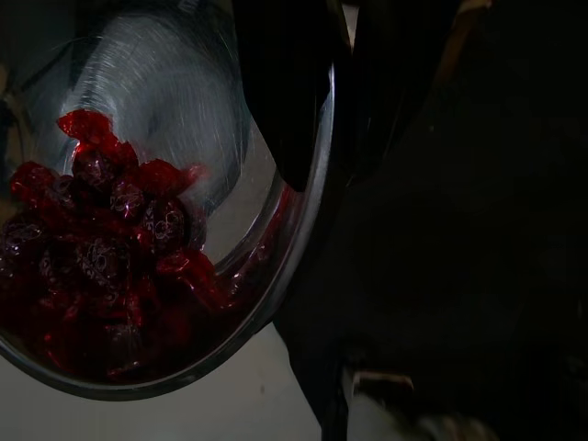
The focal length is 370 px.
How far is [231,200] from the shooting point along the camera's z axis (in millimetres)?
132

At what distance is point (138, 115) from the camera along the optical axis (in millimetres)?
154

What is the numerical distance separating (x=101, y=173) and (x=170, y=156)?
0.035 m

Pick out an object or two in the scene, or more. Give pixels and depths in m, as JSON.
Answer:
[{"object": "steel bowl", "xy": [313, 211], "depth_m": 0.082}]

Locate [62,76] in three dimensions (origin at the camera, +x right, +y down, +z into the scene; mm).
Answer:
(-102, -61, 163)

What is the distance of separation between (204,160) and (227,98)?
24 millimetres

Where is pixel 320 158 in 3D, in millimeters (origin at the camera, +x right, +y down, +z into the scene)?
(5, -12, 76)

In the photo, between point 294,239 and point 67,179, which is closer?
point 294,239

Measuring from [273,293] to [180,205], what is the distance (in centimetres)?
6.5

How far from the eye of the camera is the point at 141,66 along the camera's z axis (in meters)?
0.153

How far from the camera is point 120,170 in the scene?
6.10 inches

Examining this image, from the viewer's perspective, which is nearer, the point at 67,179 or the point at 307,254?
the point at 307,254

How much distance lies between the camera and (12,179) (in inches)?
6.37

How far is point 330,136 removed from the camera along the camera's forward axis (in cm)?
7.3

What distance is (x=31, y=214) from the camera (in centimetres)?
14.9

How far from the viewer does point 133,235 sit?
0.544ft

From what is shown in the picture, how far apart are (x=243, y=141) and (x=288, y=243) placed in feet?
0.184

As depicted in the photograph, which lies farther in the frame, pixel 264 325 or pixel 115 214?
pixel 115 214
